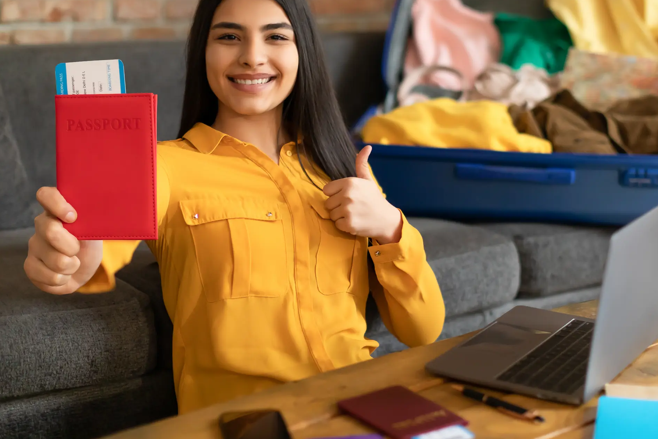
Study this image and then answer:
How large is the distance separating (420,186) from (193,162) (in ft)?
2.49

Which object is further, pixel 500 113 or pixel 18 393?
pixel 500 113

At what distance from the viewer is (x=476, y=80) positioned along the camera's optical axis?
7.76ft

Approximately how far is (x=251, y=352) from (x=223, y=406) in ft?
1.02

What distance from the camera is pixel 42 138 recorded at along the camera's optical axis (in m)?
2.00

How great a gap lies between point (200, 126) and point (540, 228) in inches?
33.5

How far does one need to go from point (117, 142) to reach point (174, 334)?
1.21ft

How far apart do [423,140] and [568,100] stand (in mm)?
377

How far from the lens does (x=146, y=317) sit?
1470mm

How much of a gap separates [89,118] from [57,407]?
0.56m

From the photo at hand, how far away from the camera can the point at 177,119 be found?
2162 mm

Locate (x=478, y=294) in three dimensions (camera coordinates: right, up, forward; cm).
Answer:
(29, -15, 177)

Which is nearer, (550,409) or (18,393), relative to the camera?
(550,409)

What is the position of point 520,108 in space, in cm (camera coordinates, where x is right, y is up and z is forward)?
(45, 26, 213)

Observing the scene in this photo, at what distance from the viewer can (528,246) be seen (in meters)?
1.85

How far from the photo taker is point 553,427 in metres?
0.94

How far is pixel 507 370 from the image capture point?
1058 mm

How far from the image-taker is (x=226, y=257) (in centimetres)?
128

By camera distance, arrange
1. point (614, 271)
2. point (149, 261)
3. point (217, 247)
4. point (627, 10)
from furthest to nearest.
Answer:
1. point (627, 10)
2. point (149, 261)
3. point (217, 247)
4. point (614, 271)

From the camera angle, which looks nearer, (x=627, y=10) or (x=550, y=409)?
(x=550, y=409)

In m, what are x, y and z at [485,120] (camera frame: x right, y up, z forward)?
(0.34, 0.22, 1.98)

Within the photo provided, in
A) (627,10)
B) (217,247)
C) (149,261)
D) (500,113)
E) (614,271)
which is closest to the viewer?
(614,271)

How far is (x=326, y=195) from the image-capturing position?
1324mm
